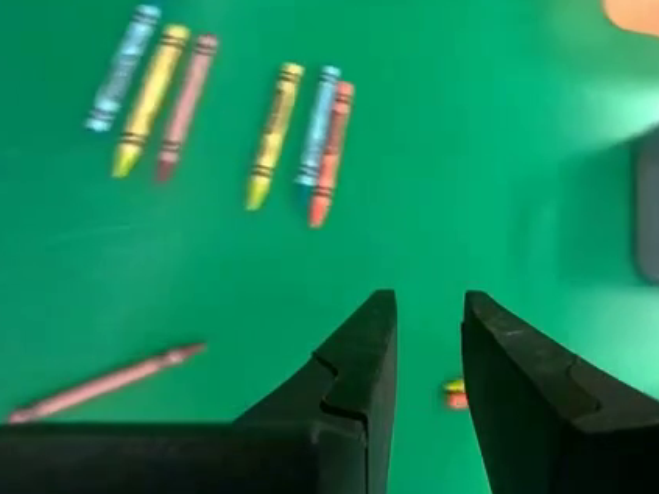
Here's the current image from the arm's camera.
Query: Which is more close to camera, point <382, 320> or point <349, 281>?
(A) point <349, 281> (B) point <382, 320>
Result: B
Query: Say the depth of point <144, 189>.
(A) 71 mm (B) 567 mm (C) 284 mm (D) 142 mm
Result: C
Query: camera distance: point <303, 194> less than point <354, 342>?
(A) Yes (B) No
Result: B
Query: Is point <560, 381> out past 40 mm from the camera?
(A) No (B) Yes
Result: B
Query: Please report the distance between the lens and point <379, 314>.
(A) 187 mm (B) 92 mm (C) 379 mm
Result: B
